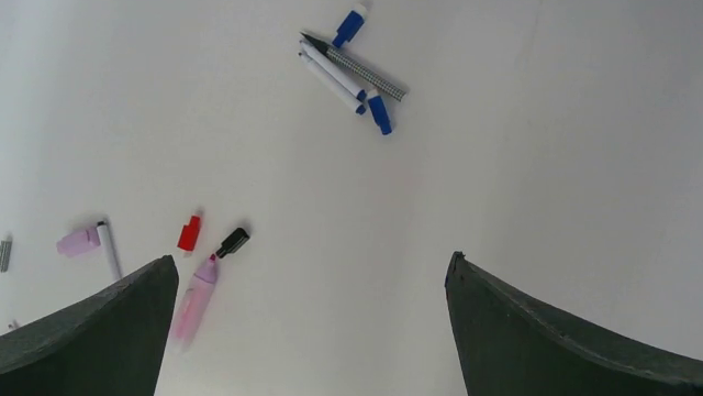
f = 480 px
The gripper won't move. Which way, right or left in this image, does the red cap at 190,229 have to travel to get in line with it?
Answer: right
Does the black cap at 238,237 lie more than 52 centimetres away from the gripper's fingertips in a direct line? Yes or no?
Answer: no
